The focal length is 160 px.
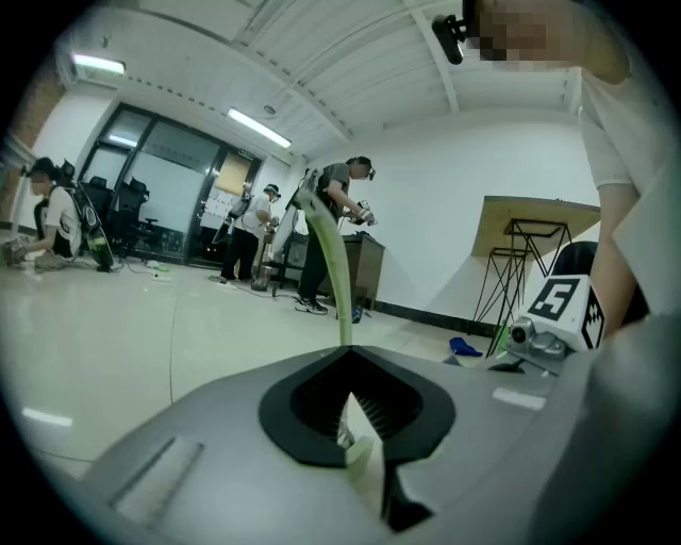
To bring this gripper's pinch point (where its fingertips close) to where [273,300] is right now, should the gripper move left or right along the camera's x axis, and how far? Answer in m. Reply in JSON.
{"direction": "left", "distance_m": 0.642}

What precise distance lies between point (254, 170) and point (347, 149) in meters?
2.049

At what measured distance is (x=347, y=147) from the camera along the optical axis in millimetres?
2474

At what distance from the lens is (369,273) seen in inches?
63.11

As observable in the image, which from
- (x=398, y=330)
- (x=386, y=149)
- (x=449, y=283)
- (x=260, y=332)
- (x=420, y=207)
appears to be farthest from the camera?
(x=386, y=149)

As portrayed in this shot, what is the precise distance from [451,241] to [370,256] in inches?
31.90

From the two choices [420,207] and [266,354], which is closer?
[266,354]

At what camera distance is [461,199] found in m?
1.335

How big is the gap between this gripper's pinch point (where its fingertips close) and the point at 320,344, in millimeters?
656

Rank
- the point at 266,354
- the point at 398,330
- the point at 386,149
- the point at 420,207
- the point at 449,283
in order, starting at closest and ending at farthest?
the point at 266,354
the point at 398,330
the point at 449,283
the point at 420,207
the point at 386,149

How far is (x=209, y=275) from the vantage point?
1870 mm

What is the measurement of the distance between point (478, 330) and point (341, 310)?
1562 mm

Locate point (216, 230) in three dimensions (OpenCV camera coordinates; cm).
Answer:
(-247.4, -77.2, 256.9)

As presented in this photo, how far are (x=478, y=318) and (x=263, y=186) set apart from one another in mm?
4051

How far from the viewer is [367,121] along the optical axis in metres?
2.092

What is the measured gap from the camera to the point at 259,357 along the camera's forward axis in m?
0.475

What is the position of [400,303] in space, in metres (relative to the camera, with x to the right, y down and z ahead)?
(0.577, 0.348, 1.596)

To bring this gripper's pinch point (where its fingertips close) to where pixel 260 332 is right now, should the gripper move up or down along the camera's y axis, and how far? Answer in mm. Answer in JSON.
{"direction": "down", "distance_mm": 237}

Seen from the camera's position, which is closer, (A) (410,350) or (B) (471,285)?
(A) (410,350)

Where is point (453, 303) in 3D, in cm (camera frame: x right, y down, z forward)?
(99.0, 30.6, 128.4)

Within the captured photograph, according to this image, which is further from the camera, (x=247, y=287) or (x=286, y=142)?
(x=286, y=142)

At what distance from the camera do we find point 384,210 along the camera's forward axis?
186.4 cm

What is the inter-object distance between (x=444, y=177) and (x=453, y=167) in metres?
0.168

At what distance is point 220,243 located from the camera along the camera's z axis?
2.666m

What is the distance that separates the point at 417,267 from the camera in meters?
1.547

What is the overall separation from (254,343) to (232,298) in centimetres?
74.3

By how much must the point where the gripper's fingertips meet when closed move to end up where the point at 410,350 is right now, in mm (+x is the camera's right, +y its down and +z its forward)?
(329, 363, 638)
